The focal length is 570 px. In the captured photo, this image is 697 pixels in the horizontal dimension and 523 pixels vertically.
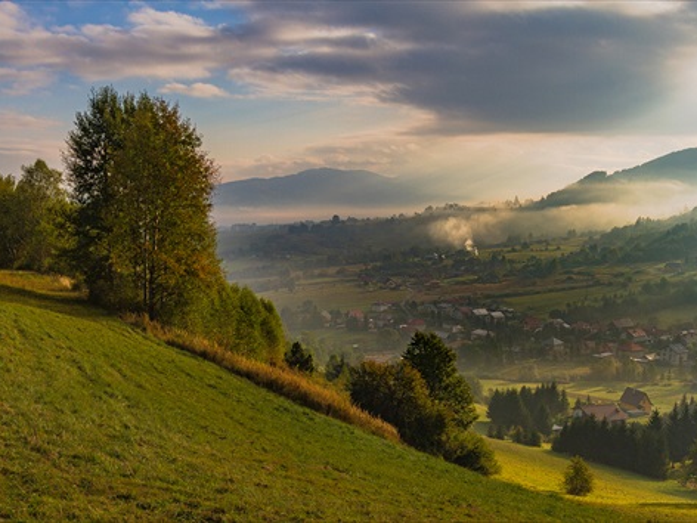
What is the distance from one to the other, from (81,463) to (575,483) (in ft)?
207

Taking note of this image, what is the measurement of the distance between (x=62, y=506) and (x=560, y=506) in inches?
1000

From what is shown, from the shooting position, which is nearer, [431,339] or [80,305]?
[80,305]

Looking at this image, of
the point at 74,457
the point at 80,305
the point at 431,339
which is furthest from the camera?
the point at 431,339

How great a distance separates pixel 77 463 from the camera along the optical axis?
56.7 feet

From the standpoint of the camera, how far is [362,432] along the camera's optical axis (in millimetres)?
36677

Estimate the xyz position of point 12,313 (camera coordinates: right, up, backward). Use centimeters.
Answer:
(-1723, -270, -2984)

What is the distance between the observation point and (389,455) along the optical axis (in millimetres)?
32060

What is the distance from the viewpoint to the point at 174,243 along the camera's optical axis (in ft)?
149

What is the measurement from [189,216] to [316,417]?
19.6 meters

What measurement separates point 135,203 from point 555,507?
35675 mm

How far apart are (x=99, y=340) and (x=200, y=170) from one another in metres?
17.9

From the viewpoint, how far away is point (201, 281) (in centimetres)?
4710

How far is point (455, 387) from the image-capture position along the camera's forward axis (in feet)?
199

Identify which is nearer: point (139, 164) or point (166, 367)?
point (166, 367)

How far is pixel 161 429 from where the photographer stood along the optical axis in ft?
75.7

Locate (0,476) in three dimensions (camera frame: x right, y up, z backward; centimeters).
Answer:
(-898, -556, -1504)

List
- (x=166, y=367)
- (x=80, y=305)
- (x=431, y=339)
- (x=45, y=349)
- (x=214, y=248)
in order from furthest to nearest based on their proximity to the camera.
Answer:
(x=431, y=339)
(x=214, y=248)
(x=80, y=305)
(x=166, y=367)
(x=45, y=349)

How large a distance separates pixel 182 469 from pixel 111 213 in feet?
102

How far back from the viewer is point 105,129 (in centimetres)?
4831

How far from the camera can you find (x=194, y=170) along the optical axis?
148 feet

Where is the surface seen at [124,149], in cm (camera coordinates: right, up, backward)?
(-1735, 866, -4483)

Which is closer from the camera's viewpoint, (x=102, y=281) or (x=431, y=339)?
(x=102, y=281)
